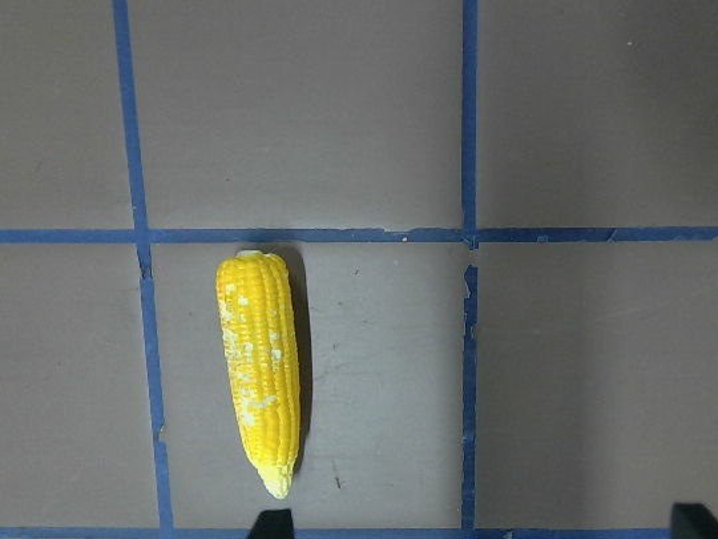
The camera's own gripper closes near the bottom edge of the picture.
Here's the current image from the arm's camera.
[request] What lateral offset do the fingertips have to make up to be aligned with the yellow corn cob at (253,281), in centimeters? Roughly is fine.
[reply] left 14 cm
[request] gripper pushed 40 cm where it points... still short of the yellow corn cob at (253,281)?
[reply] no
